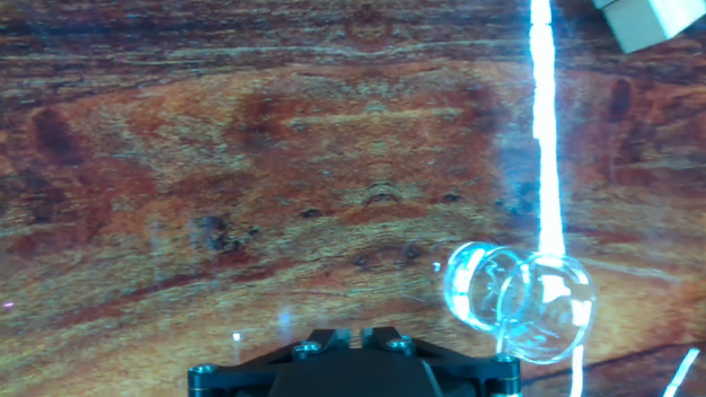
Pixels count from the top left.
> Depth estimate for pixel x=594, y=217, please.
578 millimetres
> Between pixel x=240, y=309 and pixel x=680, y=225, how far is it?
519 millimetres
> Distance between pixel x=99, y=250 and pixel x=437, y=42 please
381 millimetres
> Between pixel x=143, y=107 and pixel x=680, y=225, how much farther out is the latter?
145 millimetres
> Say whether pixel x=437, y=42 is located less than 1100 millimetres from the camera that shot this. Return a boolean.
true
